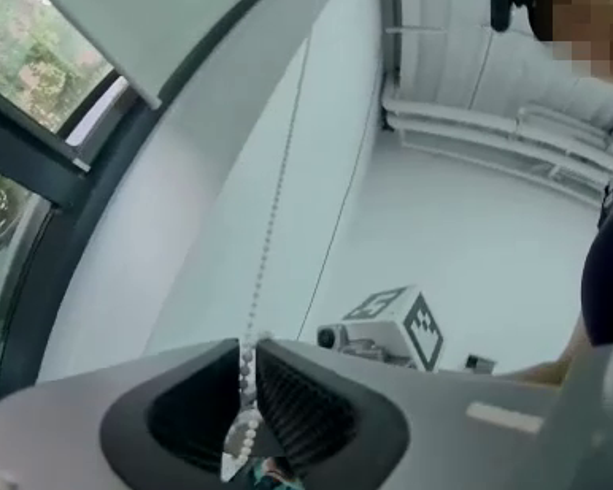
the surface at column 234, row 38 depth: 15.9 in
proximity winner the surface at column 161, row 83 vs the surface at column 373, row 129: the surface at column 161, row 83
the surface at column 440, row 175 camera depth: 71.8 in
camera-nearest of the surface at column 359, row 81 and the surface at column 375, row 68: the surface at column 359, row 81
the surface at column 462, row 357 range from camera: 57.7 in
distance the surface at column 373, row 129 to the surface at column 462, row 357: 64.4 in
distance from the surface at column 161, row 83 to the surface at column 440, row 175: 79.5 in
